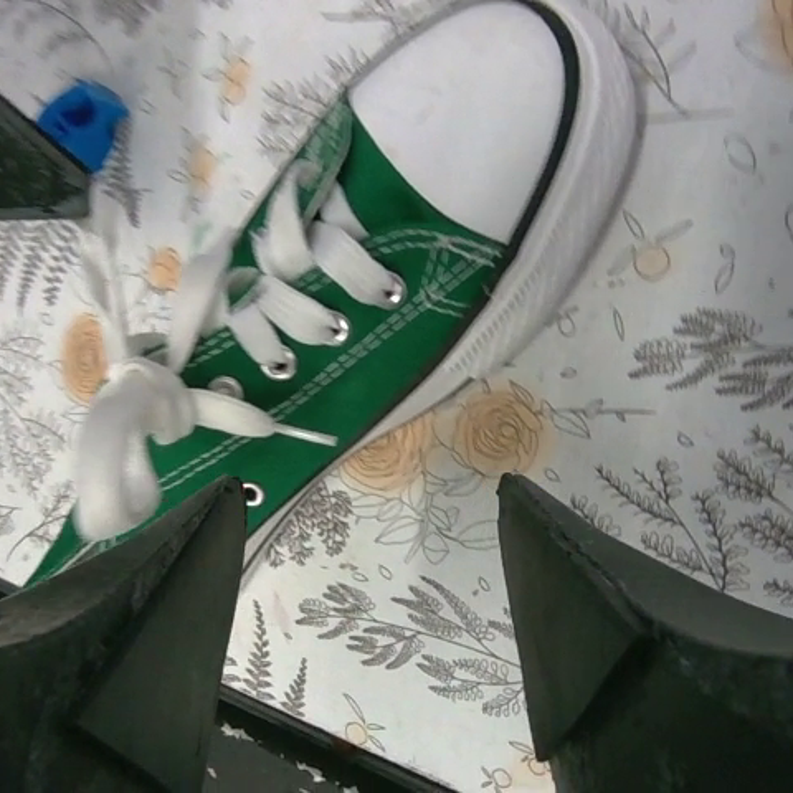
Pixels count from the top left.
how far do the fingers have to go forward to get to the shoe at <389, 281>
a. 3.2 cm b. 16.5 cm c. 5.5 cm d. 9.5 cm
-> c
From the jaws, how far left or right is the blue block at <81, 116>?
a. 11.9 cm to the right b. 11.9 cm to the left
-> b
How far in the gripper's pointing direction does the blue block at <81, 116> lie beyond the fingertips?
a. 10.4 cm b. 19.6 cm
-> b
